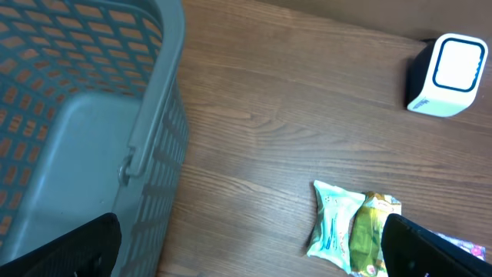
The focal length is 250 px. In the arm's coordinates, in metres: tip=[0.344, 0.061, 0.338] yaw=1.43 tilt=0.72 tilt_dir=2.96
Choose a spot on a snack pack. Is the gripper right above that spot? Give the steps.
Snack pack: at (340, 202)
Where the gripper would land: (237, 212)
Offset right in the picture ≈ 0.170 m
Offset up in the picture ≈ 0.017 m
Picture right, in the arm's axes = (cos(yaw), sin(yaw)) = (cos(1.43), sin(1.43)) = (0.140, 0.990)
Picture up, in the arm's axes = (-sin(yaw), cos(yaw)) = (-0.990, 0.140)
Move = offset right · picture right + offset up · picture up = 0.170 · (0.140, 0.990) + 0.017 · (-0.990, 0.140) = (0.007, 0.171) m
New position = tip + move = (0.344, 0.061) + (0.007, 0.171) = (0.351, 0.232) m
Length of the move = √(0.007² + 0.171²) = 0.171 m
Lined up (within 0.02 m)? 0.171 ≥ 0.02, so no
